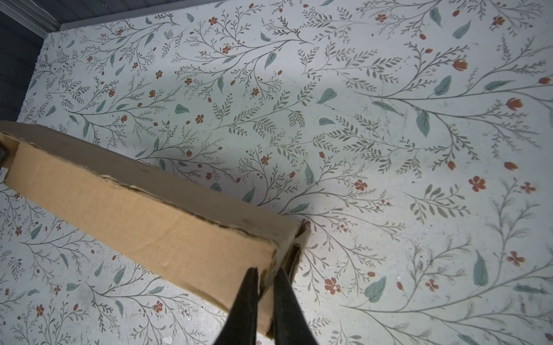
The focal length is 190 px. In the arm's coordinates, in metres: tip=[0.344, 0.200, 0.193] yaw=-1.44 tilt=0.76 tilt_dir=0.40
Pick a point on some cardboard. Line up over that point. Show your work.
Cardboard: pixel (194, 235)
Where the gripper would land: (296, 242)
Offset right in the picture: about -0.050 m
Offset up in the picture: about 0.018 m
Picture right, in the arm's axes = (cos(yaw), sin(yaw)) = (cos(-1.44), sin(-1.44)) = (0.130, -0.991)
Picture up, in the arm's axes = (-sin(yaw), cos(yaw)) = (0.991, 0.130)
Move = offset right * picture right + offset up * picture up = -0.050 * (0.130, -0.991) + 0.018 * (0.991, 0.130) = (0.011, 0.052) m
Goal = tip + move = (0.344, 0.200) + (0.011, 0.052) = (0.355, 0.252) m
Distance to move = sqrt(0.011^2 + 0.052^2) = 0.053 m
Lined up already (within 0.02 m)? 0.053 >= 0.02, so no
